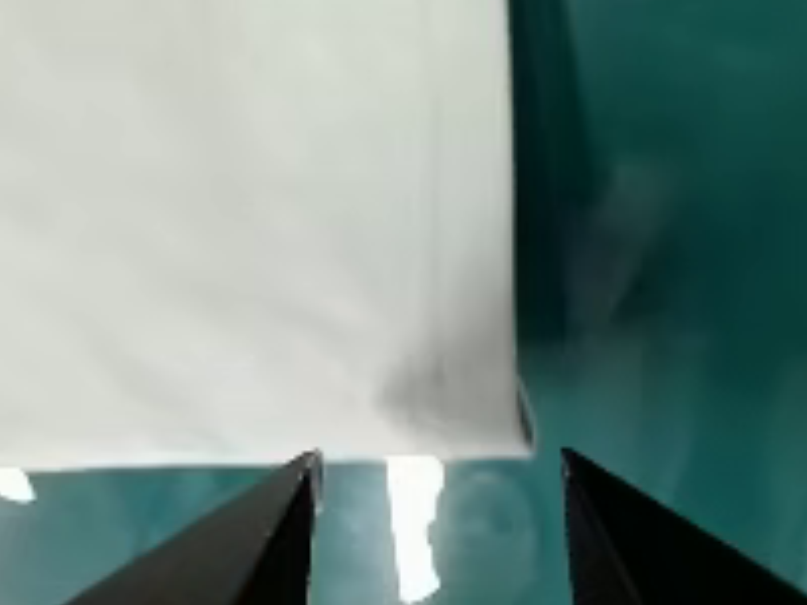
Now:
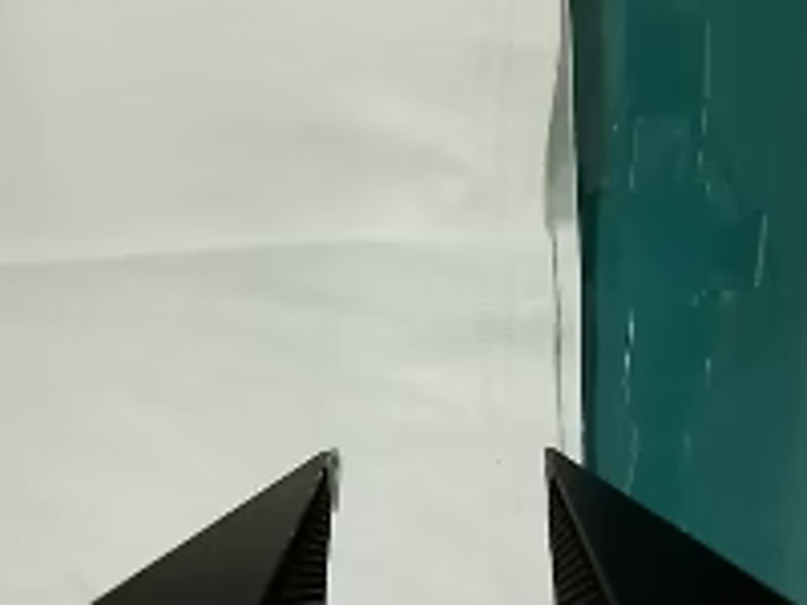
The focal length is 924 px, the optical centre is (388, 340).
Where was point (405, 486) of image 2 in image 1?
[353, 201]
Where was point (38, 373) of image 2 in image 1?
out of view
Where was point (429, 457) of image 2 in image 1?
[396, 150]
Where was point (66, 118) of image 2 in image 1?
out of view
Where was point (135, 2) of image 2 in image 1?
out of view
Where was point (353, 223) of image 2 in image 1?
out of view
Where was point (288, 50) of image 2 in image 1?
out of view
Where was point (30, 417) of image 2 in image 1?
out of view
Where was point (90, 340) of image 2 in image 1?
out of view
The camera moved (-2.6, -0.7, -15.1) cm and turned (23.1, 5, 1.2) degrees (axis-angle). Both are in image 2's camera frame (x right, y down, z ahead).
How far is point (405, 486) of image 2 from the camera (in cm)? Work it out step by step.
Same point in image 1: (353, 201)
Lens distortion: small
Corrected for the turn = (353, 201) rotated by (-23.1, -5, -1.2) degrees = (270, 582)
Parallax in x = 270 - 405 = -135 px
Pixels from centre = 270 - 388 = -118 px
Depth = (focal length * move right - pixels from centre * move ahead) / parallax = (924 * (-2.6) - (-118) * (-15.1)) / (-135) = (-2402.4 - 1781.8) / (-135) = -4184.2 / (-135) = 31.0 cm
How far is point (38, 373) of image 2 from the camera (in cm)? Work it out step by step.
Same point in image 1: out of view, so can't triangulate
Depth by eye ≈ 31.6 cm
